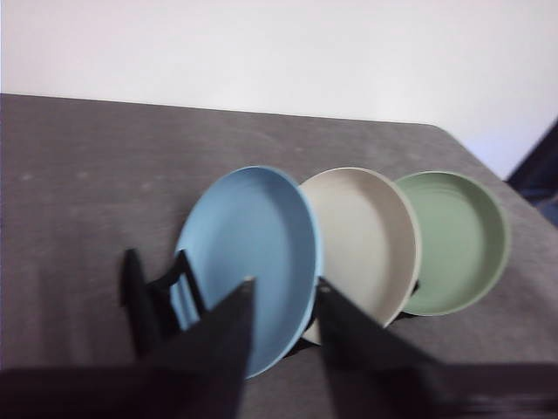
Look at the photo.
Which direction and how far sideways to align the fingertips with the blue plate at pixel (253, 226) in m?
Left by 0.034 m.
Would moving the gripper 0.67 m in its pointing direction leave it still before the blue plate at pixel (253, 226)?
No.
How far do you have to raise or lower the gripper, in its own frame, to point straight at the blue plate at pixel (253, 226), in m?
Down by 0.090 m.
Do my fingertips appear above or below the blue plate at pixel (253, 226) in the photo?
Below.
